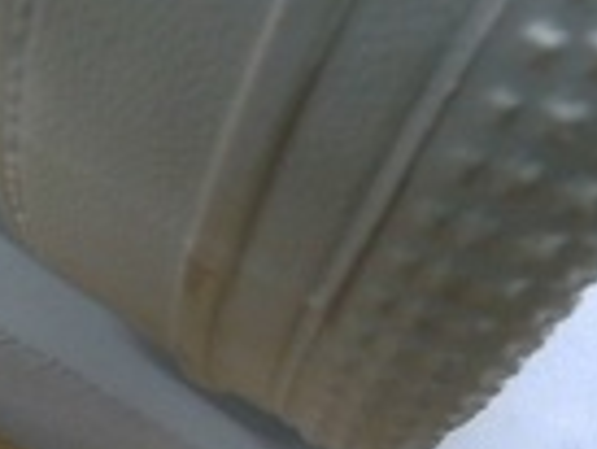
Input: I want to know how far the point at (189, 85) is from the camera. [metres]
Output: Approx. 0.052 m
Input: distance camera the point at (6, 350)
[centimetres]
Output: Approx. 9.4 cm
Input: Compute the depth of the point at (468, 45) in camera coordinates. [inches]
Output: Approx. 1.8 in
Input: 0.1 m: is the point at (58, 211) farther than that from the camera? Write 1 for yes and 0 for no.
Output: 0
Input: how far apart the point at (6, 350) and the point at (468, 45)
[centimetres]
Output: Approx. 6.4 cm
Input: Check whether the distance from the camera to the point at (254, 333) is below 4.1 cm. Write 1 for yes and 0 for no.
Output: 0
